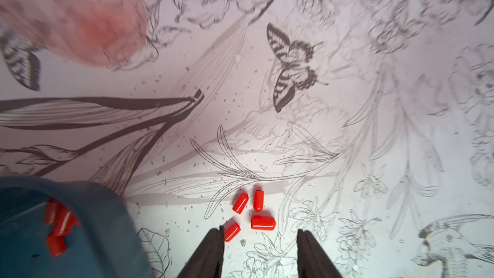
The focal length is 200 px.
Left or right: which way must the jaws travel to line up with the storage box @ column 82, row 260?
left
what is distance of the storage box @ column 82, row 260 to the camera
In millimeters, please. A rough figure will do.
159 mm
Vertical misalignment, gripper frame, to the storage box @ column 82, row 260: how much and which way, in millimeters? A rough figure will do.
down 73 mm
